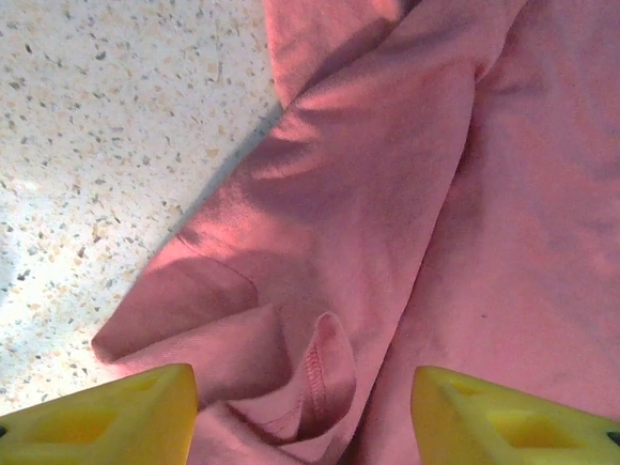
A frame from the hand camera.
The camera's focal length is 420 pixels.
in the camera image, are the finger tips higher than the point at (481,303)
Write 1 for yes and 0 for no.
0

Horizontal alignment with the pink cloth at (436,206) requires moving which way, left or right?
right

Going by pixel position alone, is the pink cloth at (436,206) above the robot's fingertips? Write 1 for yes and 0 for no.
1

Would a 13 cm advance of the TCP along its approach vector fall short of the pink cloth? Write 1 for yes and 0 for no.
0

